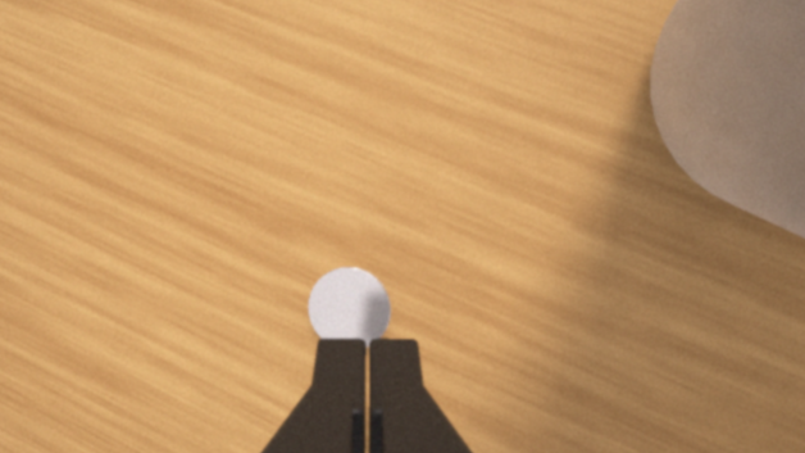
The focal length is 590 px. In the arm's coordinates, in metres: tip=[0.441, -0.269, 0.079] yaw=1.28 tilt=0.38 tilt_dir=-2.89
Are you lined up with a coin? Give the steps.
Coin: at (349, 306)
Going straight down, the gripper lands at: (385, 337)
Offset right in the picture ≈ -0.010 m
Offset up in the picture ≈ 0.009 m
Picture right, in the arm's axes = (cos(yaw), sin(yaw)) = (cos(1.28), sin(1.28)) = (0.287, 0.958)
Picture up, in the arm's axes = (-sin(yaw), cos(yaw)) = (-0.958, 0.287)
Move = offset right × picture right + offset up × picture up = -0.010 × (0.287, 0.958) + 0.009 × (-0.958, 0.287) = (-0.011, -0.007) m
New position = tip + move = (0.441, -0.269) + (-0.011, -0.007) = (0.430, -0.276) m
Distance to move = √((-0.011)² + (-0.007)²) = 0.013 m
Lined up (within 0.02 m)? 0.013 < 0.02, so yes
